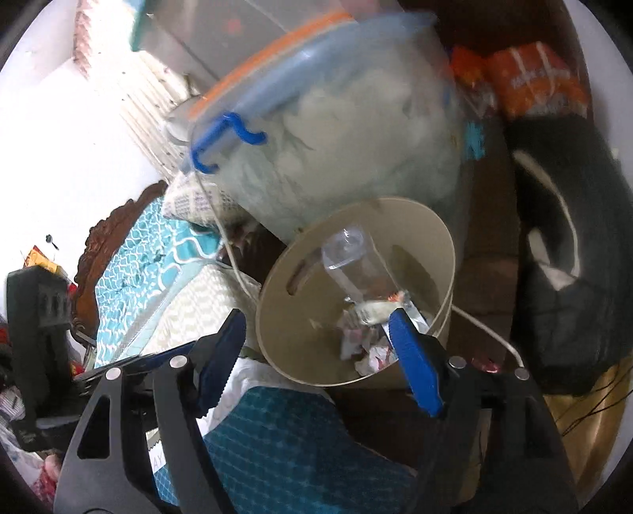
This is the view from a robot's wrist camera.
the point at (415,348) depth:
83 mm.
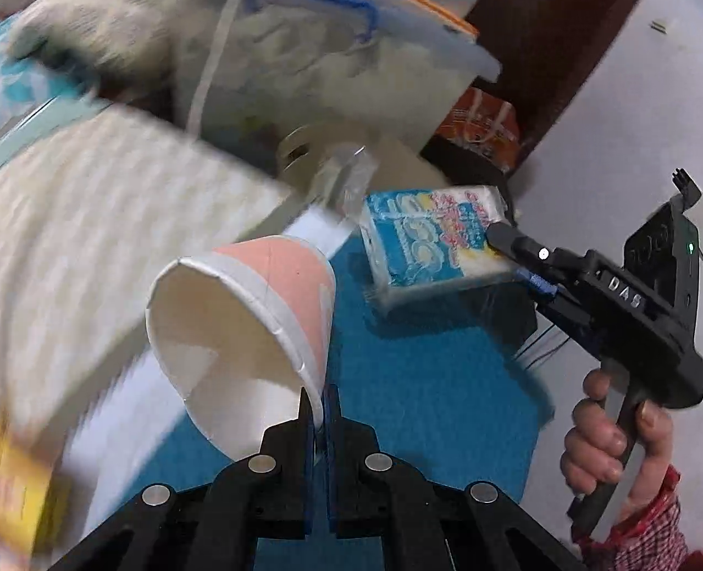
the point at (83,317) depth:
158 mm.
